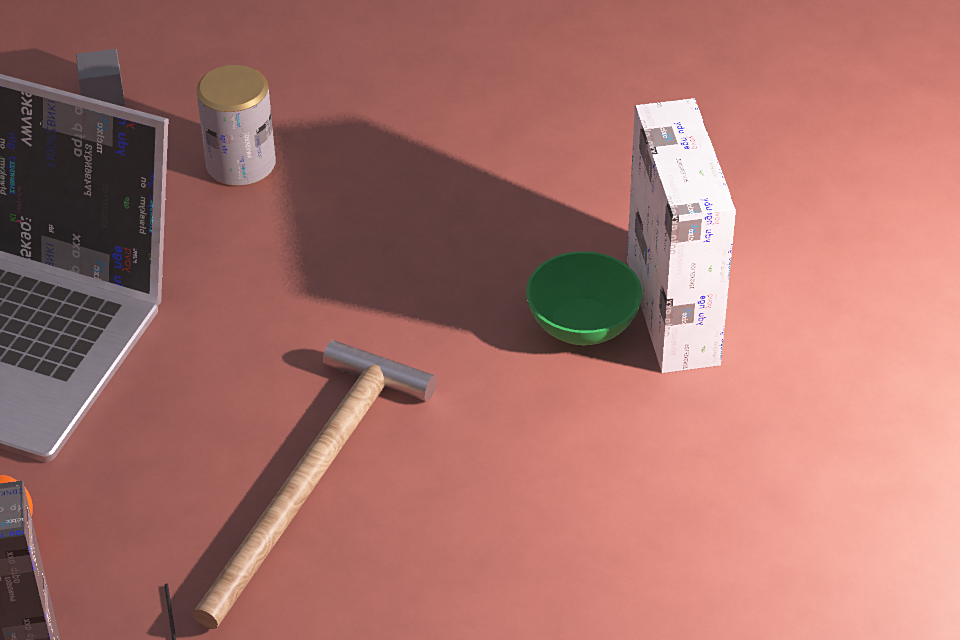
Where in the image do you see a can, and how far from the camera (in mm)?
(236, 125), 2328 mm

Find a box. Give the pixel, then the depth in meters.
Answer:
(680, 234), 2.067 meters

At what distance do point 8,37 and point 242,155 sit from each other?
38.9 cm

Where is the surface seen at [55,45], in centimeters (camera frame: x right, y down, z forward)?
(-47.9, -31.0, 256.1)

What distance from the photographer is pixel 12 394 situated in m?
2.169

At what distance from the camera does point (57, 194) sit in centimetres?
223.9

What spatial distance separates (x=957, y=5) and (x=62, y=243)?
3.468ft

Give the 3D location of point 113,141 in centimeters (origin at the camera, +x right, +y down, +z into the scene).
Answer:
(-35.3, -17.2, 218.6)

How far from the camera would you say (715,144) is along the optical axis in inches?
95.73

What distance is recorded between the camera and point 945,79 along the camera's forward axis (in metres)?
2.504

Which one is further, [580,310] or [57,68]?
[57,68]

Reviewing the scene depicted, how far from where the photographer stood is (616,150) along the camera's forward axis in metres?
2.426

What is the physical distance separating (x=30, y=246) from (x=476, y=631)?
0.639 m

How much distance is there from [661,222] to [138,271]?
0.526 meters

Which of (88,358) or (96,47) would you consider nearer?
(88,358)

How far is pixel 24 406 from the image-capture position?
2.158 meters

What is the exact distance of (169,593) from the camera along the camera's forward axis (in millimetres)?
2012

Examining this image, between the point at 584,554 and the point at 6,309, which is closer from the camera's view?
the point at 584,554

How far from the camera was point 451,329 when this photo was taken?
2.241 metres
